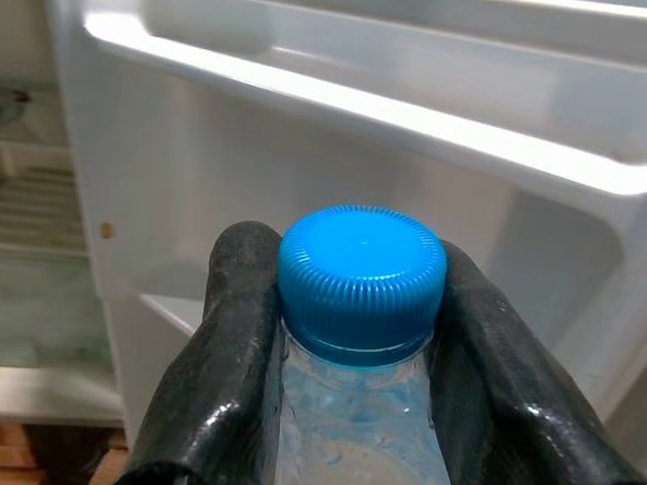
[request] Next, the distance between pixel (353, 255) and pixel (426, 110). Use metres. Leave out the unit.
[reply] 0.136
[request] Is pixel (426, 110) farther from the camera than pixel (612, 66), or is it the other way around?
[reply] pixel (426, 110)
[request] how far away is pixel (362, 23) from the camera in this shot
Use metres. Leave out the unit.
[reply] 0.190
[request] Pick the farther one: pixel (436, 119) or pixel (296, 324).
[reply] pixel (436, 119)
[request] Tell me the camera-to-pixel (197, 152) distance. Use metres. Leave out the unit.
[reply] 0.356
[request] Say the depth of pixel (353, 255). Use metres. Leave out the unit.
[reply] 0.072
